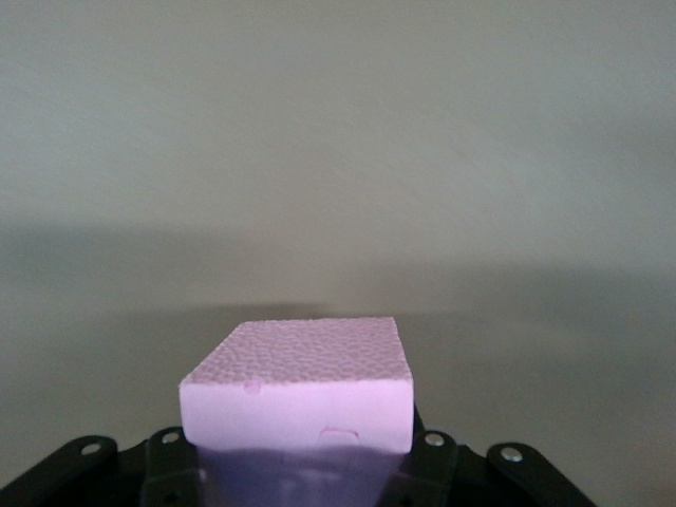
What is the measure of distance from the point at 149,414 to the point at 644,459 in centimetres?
29.1

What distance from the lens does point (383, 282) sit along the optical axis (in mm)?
219

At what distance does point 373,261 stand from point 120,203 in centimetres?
13.1

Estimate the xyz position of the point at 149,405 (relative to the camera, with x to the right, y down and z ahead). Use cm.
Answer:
(-10.4, 7.9, 21.9)

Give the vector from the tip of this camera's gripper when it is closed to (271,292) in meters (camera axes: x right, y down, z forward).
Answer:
(-0.026, -0.044, 0.051)

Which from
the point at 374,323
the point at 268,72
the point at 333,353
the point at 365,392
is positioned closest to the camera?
the point at 365,392

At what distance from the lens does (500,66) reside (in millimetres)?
207

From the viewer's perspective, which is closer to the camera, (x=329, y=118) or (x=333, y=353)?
(x=333, y=353)

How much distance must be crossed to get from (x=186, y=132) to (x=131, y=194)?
0.042 meters

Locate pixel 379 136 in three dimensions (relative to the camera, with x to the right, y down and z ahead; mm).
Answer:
(20, -62, 208)

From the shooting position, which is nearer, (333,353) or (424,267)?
(333,353)

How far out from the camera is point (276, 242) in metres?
0.212

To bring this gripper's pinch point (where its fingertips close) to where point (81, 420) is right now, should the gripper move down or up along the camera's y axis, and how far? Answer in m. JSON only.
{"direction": "down", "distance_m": 0.025}

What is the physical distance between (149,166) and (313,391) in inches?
6.17

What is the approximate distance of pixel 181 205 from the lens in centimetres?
20.6

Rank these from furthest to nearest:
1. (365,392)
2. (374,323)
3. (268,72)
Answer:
1. (268,72)
2. (374,323)
3. (365,392)

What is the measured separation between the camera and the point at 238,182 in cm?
20.6

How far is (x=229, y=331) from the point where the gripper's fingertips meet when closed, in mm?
75

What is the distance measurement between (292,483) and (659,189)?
0.241m

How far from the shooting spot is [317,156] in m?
0.207

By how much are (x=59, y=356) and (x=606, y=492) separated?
32.4cm

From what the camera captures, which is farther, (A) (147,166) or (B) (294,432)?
(A) (147,166)

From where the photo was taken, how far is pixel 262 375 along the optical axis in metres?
0.105

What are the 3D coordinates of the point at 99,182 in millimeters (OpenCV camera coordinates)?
(-120, -38, 202)

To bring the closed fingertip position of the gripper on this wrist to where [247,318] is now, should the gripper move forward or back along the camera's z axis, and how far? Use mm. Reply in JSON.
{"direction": "forward", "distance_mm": 52}

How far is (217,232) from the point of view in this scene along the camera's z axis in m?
0.209

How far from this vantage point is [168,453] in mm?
109
